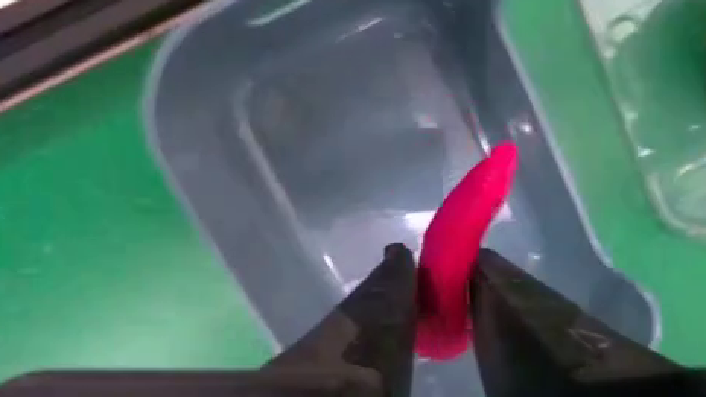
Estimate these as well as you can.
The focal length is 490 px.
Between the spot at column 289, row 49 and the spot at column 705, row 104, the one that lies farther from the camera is the spot at column 705, row 104.
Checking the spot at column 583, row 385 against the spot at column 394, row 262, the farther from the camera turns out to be the spot at column 394, row 262.
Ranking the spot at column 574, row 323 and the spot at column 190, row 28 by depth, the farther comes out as the spot at column 190, row 28.
